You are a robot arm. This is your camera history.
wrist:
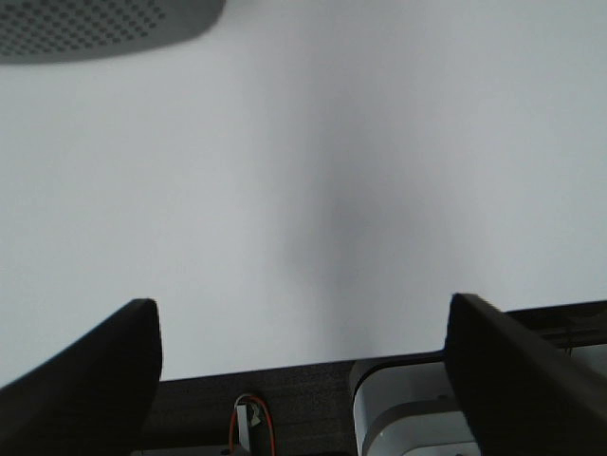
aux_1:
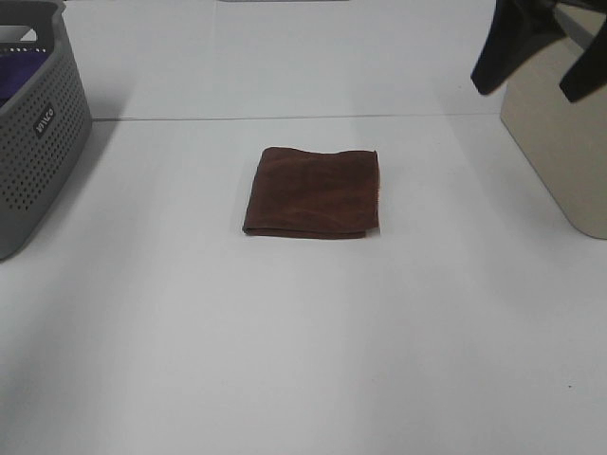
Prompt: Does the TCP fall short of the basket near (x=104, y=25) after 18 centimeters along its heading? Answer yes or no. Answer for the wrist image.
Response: Yes

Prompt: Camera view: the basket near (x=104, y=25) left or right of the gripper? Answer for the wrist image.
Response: left

